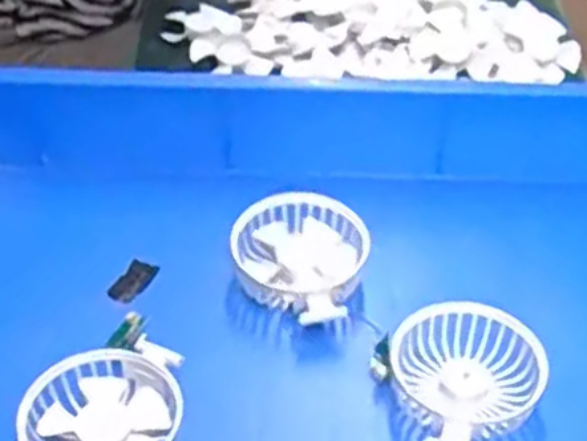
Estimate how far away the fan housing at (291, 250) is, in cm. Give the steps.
Edge pixels: (229, 249), (370, 249)
Real size ≈ 9.5 cm
Size in the image = 370 − 229 = 141 px
Focal length ≈ 940 px
Distance from the camera = focal length × real size / size in the image = 940 × 9.5 / 141 = 63.3 cm
